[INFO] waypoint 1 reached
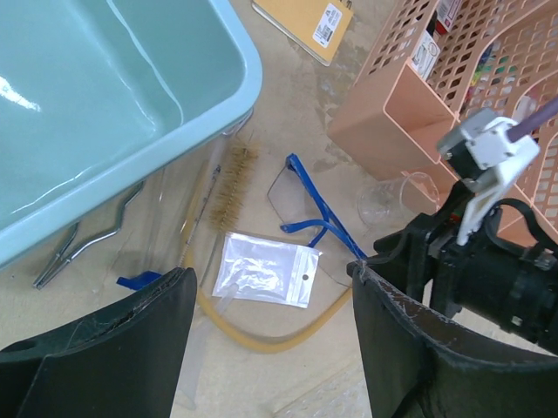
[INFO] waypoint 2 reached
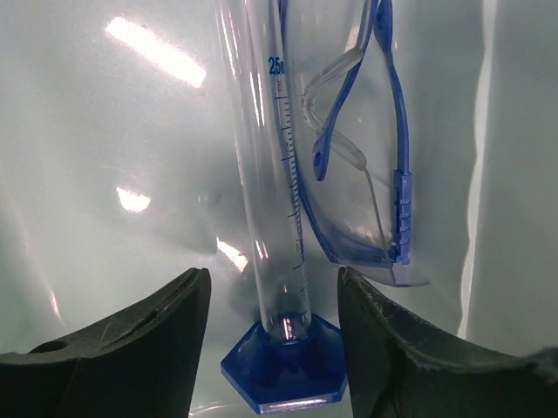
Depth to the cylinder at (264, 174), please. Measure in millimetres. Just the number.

131

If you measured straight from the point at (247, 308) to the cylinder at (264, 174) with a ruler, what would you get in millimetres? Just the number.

72

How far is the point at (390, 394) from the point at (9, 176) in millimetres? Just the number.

149

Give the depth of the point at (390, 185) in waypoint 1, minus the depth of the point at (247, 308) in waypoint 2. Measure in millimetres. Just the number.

261

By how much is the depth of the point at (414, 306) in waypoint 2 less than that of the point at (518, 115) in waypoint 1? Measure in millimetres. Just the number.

324

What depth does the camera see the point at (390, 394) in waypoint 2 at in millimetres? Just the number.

73

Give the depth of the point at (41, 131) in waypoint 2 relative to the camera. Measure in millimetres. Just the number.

137

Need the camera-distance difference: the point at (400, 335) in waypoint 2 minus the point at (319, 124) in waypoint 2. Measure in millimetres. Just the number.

-62

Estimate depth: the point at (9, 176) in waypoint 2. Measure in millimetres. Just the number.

142

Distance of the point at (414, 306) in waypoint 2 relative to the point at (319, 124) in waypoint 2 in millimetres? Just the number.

103

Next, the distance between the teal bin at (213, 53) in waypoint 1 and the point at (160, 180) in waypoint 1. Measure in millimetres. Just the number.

134

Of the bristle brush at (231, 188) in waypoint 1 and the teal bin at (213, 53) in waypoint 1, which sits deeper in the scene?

bristle brush

